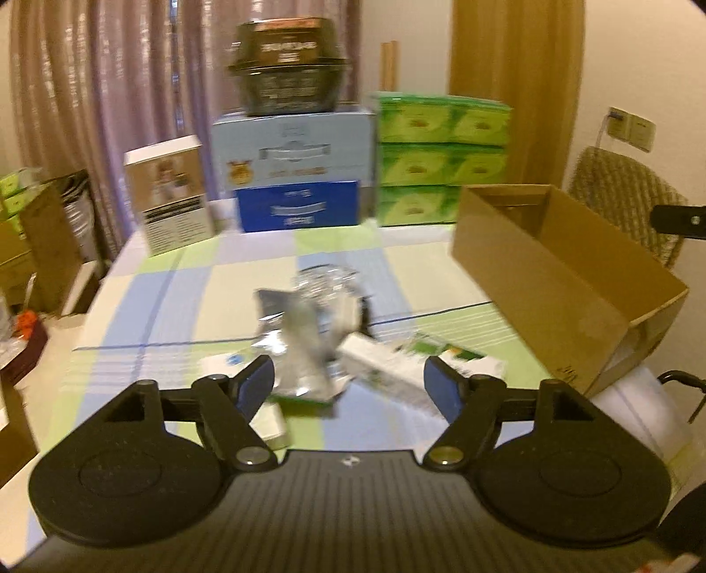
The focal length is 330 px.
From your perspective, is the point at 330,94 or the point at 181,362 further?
the point at 330,94

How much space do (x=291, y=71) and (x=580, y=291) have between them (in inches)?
19.62

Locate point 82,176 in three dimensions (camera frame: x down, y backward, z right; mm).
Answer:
(-477, -1062, -1211)

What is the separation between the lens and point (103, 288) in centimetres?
44.7

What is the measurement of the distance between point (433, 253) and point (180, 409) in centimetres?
51.0

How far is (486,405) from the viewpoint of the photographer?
8.0cm

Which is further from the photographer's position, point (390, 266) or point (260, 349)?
point (390, 266)

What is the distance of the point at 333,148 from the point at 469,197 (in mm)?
239

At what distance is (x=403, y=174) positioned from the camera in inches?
22.13

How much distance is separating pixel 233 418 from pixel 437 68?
2.927 ft

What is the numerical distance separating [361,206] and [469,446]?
0.652 meters

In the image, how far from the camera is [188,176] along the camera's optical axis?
0.488 metres

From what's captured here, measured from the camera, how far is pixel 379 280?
48.9cm

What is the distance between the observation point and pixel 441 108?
1.636 ft

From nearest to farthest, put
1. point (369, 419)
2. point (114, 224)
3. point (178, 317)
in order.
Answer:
point (369, 419)
point (178, 317)
point (114, 224)

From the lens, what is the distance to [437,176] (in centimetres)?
57.1

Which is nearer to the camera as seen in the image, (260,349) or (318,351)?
(260,349)

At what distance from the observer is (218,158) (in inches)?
19.57

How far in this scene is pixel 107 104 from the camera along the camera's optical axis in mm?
1017

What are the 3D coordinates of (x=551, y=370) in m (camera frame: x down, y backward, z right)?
(0.106, -0.331, 0.241)

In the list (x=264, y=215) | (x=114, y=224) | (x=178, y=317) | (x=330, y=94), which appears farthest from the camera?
(x=114, y=224)

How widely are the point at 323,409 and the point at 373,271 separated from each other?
249 millimetres

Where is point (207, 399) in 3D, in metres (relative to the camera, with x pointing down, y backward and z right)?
(0.034, -0.083, -0.041)
